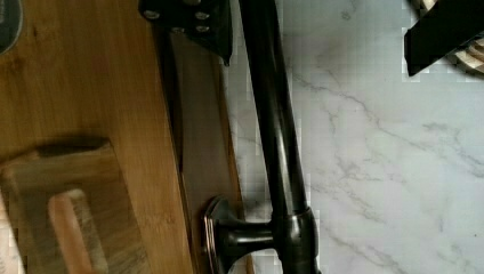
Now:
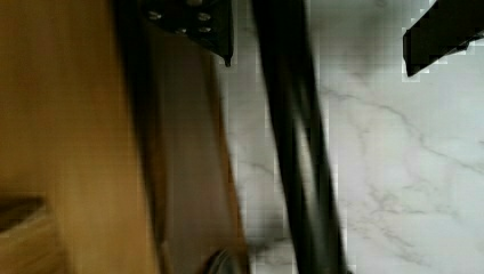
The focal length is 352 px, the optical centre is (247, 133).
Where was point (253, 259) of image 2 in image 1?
[247, 215]
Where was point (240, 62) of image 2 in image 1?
[239, 62]
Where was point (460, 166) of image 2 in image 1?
[407, 143]
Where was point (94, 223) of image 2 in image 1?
[139, 153]
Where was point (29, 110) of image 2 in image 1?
[101, 84]
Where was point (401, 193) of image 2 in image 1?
[362, 164]
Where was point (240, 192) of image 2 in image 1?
[238, 161]
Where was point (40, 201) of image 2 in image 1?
[107, 139]
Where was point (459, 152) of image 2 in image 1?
[407, 132]
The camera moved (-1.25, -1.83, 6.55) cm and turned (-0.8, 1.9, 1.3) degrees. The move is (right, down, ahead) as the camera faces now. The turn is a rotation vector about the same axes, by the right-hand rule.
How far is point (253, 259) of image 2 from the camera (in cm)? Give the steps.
Same point in image 1: (247, 215)
Lens distortion: small
Corrected for the turn = (247, 215) rotated by (0.8, -1.9, -1.3) degrees = (237, 210)
Parallax in y = 210 − 259 = -49 px
Pixels from centre = 210 − 133 = 77 px
Depth = (focal length × move down − pixels from centre × move ahead) / parallax = (352 × (-1.83) − 77 × 6.55) / (-49) = (-644.16 − 504.35) / (-49) = -1148.51 / (-49) = 23.4 cm
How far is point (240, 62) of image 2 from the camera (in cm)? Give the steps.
Same point in image 1: (239, 62)
Lens distortion: small
Corrected for the turn = (239, 62) rotated by (0.8, -1.9, -1.3) degrees = (226, 57)
Parallax in x = 226 − 240 = -14 px
Pixels from centre = 226 − 247 = -21 px
Depth = (focal length × move right − pixels from centre × move ahead) / parallax = (352 × (-1.25) − (-21) × 6.55) / (-14) = (-440 − (-137.55)) / (-14) = -302.45 / (-14) = 21.6 cm
